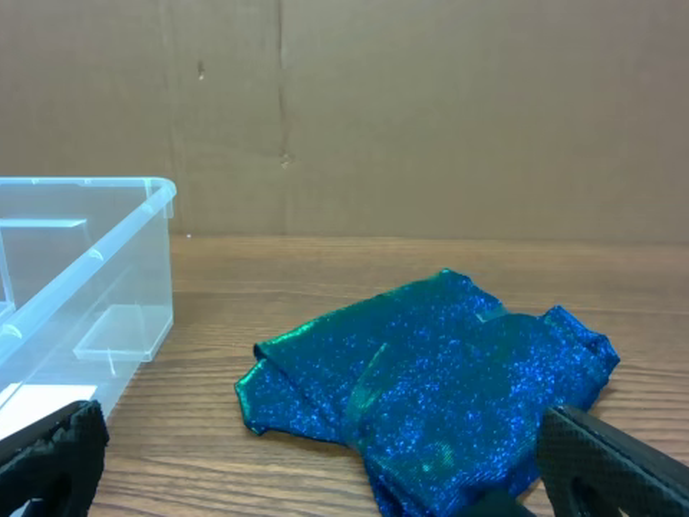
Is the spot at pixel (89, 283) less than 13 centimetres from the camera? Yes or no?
no

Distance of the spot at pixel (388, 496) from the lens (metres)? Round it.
It's about 0.28 metres away.

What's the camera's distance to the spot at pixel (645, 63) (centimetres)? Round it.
Somewhere near 55 centimetres.

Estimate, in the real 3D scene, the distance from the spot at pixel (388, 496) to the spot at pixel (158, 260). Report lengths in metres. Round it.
roughly 0.26 metres

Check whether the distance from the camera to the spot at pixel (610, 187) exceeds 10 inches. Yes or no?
yes

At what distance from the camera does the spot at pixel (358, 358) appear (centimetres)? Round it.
Looks like 37 centimetres.

